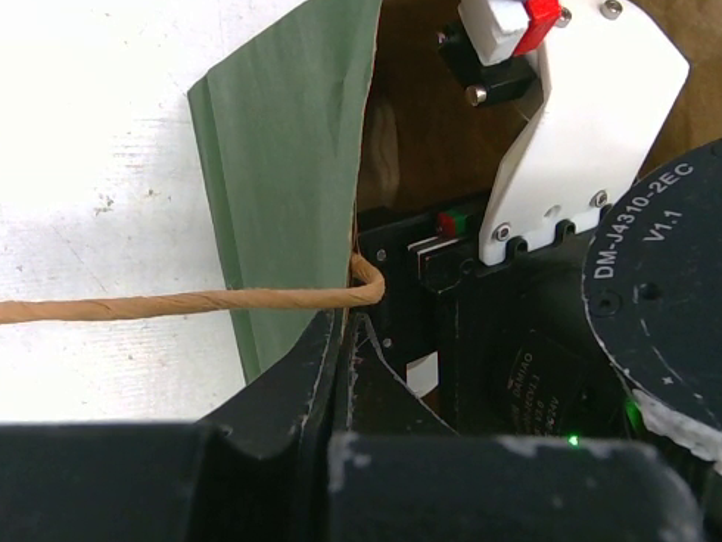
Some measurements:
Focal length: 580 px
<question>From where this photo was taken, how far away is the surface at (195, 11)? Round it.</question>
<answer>Roughly 34 centimetres.</answer>
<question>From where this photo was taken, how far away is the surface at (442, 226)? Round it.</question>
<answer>Roughly 17 centimetres.</answer>
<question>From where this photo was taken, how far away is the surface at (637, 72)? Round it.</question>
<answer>Roughly 15 centimetres.</answer>
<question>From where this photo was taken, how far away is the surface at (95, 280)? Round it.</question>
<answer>Roughly 34 centimetres.</answer>
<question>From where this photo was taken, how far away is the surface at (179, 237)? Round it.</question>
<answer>Roughly 35 centimetres.</answer>
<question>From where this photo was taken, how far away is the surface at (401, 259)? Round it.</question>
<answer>Roughly 17 centimetres.</answer>
